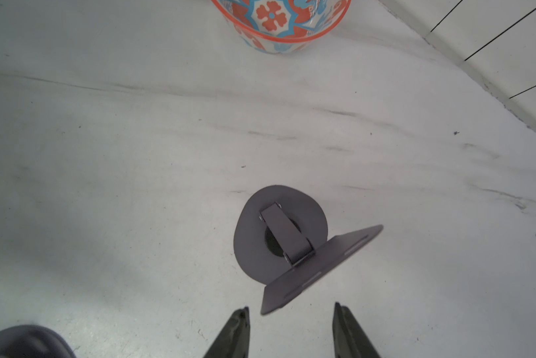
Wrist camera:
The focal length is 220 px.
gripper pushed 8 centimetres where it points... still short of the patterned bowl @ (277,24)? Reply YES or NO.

YES

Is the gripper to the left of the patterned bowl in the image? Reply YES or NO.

NO

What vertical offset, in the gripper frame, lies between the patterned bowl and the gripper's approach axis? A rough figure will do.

13 centimetres up

